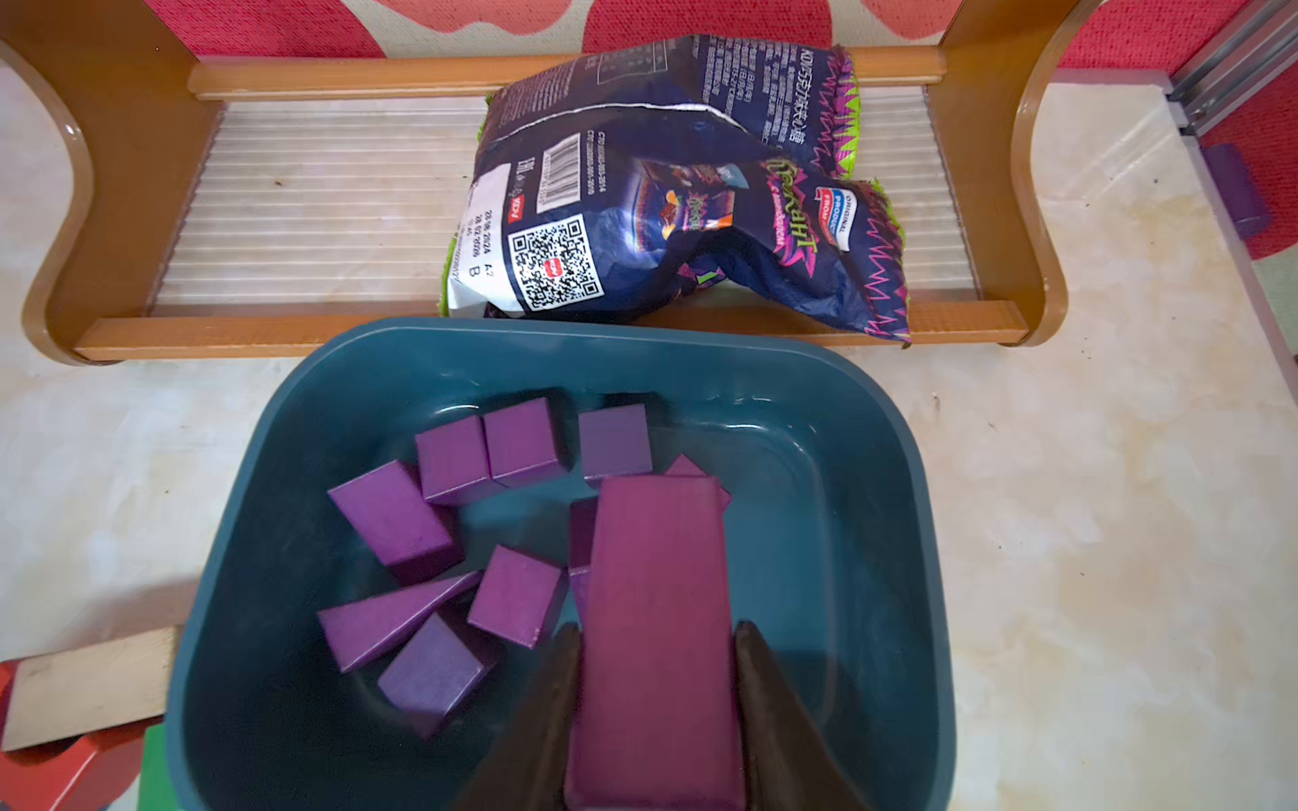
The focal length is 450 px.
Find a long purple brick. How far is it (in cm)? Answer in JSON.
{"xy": [656, 753], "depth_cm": 7.2}
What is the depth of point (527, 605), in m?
0.18
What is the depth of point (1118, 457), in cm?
23.1
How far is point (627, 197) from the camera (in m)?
0.17
